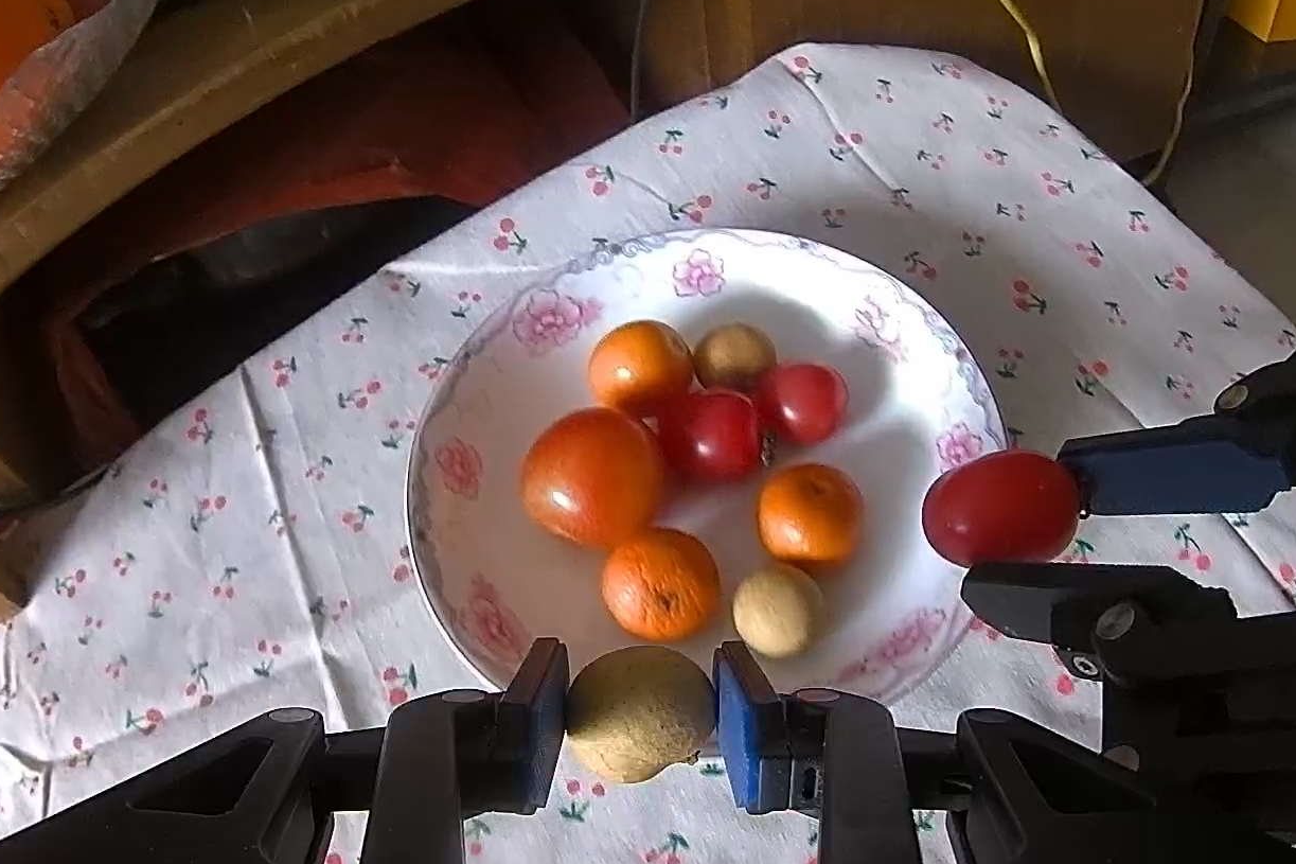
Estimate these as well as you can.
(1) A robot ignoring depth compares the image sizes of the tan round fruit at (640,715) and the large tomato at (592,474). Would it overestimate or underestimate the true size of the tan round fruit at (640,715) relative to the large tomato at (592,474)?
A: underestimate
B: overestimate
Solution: B: overestimate
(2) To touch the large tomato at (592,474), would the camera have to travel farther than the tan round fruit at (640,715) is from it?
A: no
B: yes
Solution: B: yes
